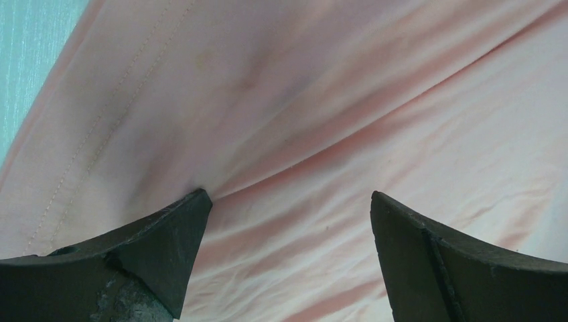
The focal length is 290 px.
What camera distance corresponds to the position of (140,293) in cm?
8.3

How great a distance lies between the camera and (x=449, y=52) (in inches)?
6.58

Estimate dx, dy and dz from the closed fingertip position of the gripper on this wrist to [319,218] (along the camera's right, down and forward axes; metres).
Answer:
(0.021, 0.017, 0.035)

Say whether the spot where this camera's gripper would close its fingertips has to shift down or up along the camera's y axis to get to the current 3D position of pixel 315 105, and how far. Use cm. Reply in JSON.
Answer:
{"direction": "up", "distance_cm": 4.8}

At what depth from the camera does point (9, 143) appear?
0.371 ft

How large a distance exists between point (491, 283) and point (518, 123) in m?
0.209

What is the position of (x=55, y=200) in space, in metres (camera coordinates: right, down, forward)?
(-0.103, 0.016, 0.127)

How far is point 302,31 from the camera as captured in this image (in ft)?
0.439

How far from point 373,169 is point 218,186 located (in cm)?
9.6

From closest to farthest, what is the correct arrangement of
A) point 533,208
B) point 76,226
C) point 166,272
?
point 166,272 < point 76,226 < point 533,208

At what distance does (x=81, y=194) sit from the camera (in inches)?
5.09

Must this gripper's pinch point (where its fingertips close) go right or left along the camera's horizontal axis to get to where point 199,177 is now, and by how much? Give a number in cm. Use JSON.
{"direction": "left", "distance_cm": 4.4}

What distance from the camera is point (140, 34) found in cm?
11.3

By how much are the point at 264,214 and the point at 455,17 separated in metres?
0.155

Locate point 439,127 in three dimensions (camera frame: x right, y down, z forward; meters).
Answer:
(0.099, -0.024, 0.189)

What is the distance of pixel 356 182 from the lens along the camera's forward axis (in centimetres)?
18.3

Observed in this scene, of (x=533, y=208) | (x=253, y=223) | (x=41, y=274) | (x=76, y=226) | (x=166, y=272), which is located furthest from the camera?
(x=533, y=208)

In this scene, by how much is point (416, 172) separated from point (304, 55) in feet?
0.380

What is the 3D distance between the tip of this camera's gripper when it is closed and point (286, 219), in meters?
0.031

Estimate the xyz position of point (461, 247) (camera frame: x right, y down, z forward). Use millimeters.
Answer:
(48, 23, 79)

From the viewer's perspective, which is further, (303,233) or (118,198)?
(303,233)

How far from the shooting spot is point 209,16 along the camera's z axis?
0.118m

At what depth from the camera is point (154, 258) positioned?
0.092 meters

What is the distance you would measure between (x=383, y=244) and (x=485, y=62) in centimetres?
13.9

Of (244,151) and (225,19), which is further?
(244,151)

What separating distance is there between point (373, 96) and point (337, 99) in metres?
0.023

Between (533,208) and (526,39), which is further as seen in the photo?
(533,208)
